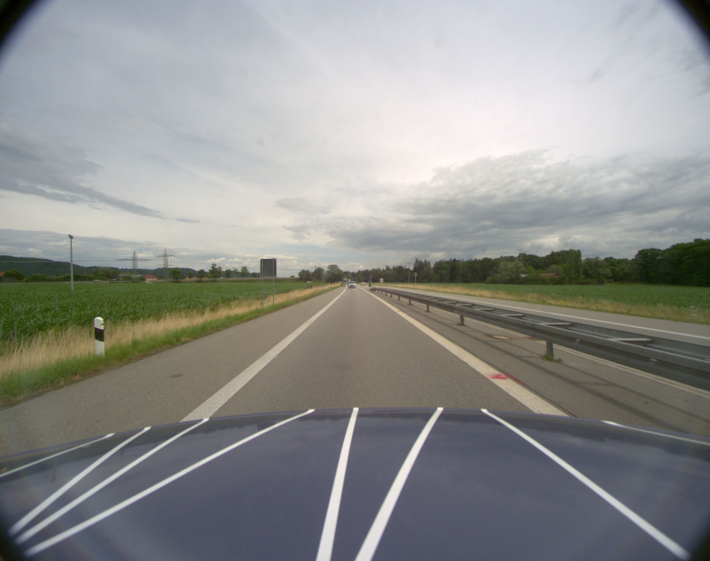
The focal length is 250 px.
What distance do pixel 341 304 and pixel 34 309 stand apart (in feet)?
82.2

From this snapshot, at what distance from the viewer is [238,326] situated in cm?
994

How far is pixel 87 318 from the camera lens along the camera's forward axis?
1570 cm

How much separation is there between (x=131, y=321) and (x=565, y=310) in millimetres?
25919

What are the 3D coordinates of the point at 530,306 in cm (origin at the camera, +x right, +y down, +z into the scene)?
(1123, 151, 1612)

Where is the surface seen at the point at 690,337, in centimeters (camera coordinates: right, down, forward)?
(1021, 164, 763)

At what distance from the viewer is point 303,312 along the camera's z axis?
46.9 ft

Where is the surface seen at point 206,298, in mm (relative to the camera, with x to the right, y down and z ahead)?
(-18313, 1915, 30424)

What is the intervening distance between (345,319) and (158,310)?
18710 mm

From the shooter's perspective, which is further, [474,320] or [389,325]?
[389,325]

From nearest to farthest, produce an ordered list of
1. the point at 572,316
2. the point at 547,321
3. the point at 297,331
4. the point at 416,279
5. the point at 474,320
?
the point at 474,320 → the point at 297,331 → the point at 547,321 → the point at 572,316 → the point at 416,279

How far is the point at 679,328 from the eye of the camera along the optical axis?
8964 mm

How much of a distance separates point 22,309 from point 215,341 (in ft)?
86.2

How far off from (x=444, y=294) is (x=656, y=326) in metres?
19.8

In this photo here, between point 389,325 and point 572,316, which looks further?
point 572,316

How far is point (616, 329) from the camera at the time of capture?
8.84m

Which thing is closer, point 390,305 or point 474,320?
point 474,320

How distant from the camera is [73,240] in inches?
1946

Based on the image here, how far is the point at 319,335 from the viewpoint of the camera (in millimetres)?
7896

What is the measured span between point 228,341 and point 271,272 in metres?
10.8

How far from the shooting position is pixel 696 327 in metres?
9.01

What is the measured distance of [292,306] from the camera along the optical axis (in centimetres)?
1800

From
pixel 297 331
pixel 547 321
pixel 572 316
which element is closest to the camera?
pixel 297 331
